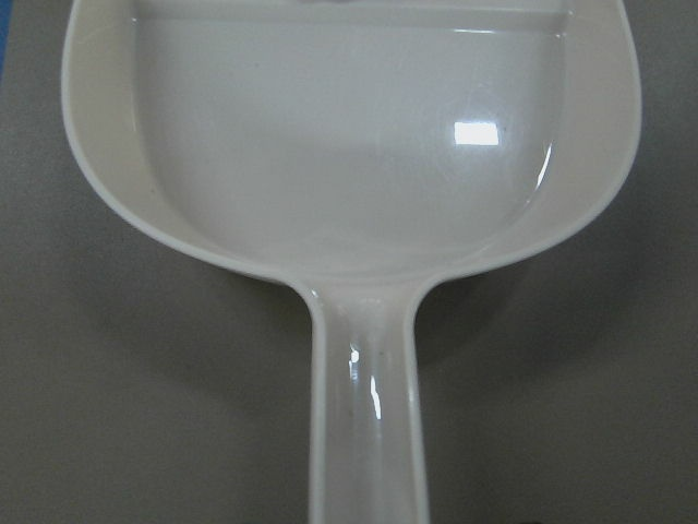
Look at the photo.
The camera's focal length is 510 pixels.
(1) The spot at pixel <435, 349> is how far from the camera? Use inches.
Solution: 8.6
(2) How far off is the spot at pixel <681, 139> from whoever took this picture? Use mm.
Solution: 245
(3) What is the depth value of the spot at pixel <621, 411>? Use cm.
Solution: 21.7
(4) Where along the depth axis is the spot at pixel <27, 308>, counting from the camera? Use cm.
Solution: 21.3
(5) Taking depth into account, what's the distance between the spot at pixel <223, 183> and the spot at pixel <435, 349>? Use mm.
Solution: 119
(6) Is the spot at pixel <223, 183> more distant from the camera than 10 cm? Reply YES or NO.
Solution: YES.
